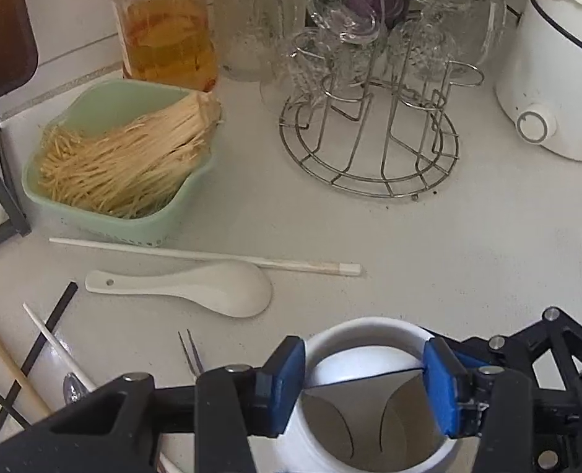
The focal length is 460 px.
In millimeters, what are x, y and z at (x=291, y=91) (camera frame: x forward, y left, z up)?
(459, 2, 147)

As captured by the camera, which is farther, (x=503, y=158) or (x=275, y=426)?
(x=503, y=158)

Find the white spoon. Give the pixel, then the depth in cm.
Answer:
(205, 285), 31.8 cm

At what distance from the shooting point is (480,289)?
338mm

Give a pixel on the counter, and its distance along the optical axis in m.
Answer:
[521, 248], 0.362 m

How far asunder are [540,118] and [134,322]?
0.404m

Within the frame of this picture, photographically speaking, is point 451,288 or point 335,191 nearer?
point 451,288

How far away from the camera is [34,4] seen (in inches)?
14.17

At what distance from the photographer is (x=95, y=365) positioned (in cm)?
29.5

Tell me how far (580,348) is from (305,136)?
315mm

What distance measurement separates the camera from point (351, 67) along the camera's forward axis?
38.0cm

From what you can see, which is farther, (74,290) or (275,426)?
(74,290)

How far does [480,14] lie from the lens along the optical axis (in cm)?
39.0

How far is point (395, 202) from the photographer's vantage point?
1.263 feet

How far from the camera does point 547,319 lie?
7.02 inches

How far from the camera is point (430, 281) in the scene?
0.342 meters

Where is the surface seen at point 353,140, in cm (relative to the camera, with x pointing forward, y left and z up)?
(42.2, -5.6, 8.9)

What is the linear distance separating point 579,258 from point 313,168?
0.831 ft

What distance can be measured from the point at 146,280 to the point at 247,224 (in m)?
0.091
